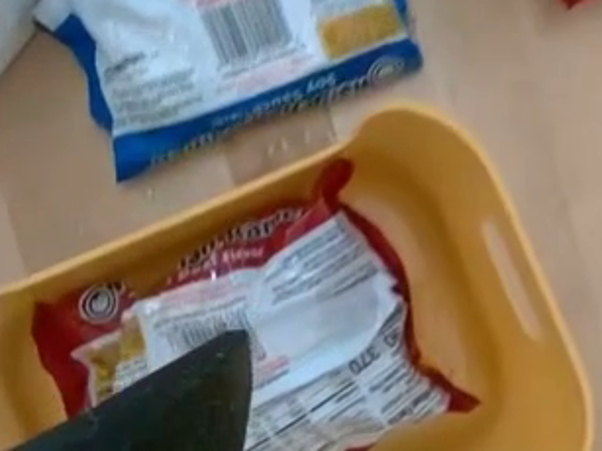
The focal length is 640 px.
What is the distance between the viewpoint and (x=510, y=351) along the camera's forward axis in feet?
0.804

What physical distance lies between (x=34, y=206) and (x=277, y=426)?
0.141 meters

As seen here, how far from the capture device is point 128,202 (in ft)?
0.925

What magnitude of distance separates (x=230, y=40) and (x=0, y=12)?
0.088 m

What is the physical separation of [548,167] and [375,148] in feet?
0.319

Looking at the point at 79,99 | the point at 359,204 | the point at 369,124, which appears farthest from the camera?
the point at 79,99

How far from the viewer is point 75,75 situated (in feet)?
0.940

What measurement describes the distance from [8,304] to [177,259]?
0.194 feet

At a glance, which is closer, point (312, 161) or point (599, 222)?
point (312, 161)

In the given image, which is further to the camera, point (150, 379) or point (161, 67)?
point (161, 67)

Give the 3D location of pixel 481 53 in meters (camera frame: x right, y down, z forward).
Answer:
(0.082, -0.077, 0.284)

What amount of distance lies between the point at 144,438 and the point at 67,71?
0.242m

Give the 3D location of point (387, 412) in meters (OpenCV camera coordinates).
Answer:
(0.032, 0.068, 0.228)

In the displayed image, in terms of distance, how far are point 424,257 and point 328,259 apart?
5.7cm

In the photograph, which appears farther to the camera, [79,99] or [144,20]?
[79,99]

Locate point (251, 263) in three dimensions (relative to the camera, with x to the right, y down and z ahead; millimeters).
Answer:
(-17, 14, 236)

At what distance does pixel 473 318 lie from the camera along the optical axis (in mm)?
263

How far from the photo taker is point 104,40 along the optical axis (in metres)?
0.255

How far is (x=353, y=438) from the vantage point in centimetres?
23.2

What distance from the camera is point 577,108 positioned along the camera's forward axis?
0.282 metres

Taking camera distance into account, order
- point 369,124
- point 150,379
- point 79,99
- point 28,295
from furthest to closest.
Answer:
1. point 79,99
2. point 28,295
3. point 369,124
4. point 150,379

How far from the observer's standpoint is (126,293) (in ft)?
0.813

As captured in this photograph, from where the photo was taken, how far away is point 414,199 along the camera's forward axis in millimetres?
261
